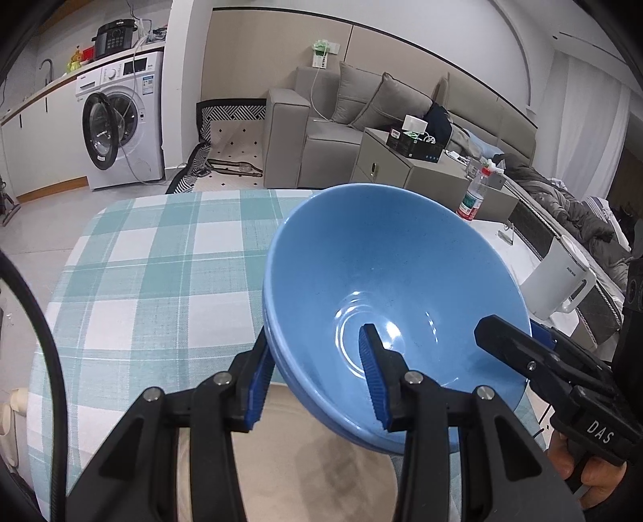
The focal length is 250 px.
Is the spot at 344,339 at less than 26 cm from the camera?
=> yes
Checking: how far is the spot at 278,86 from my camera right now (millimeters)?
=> 1467 mm
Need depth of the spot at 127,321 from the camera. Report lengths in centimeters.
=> 22.7 cm
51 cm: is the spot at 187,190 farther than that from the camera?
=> yes
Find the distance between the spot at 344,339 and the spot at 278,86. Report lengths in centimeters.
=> 194.2 cm
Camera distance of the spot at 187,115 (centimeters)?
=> 116.8 cm
